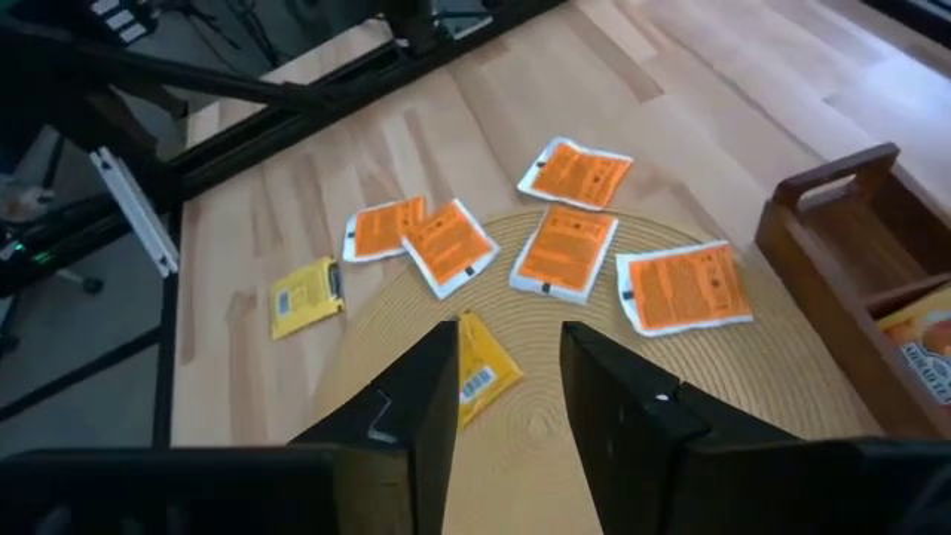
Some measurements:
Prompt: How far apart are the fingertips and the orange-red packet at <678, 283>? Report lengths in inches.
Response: 10.6

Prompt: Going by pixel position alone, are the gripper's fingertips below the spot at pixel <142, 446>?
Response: no

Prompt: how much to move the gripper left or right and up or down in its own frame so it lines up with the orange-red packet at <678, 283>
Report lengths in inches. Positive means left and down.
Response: [-5.3, 3.1]

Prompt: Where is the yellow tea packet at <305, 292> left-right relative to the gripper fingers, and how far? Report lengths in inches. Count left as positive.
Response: 6.7

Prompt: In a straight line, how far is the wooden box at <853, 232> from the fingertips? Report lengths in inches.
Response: 12.9

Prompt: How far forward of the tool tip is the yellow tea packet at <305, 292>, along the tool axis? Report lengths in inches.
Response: 12.8

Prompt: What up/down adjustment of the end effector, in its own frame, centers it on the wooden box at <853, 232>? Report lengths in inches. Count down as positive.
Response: 1.5

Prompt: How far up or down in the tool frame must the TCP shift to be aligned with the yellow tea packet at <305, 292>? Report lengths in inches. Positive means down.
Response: 5.2

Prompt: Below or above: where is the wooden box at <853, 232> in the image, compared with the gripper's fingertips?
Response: above

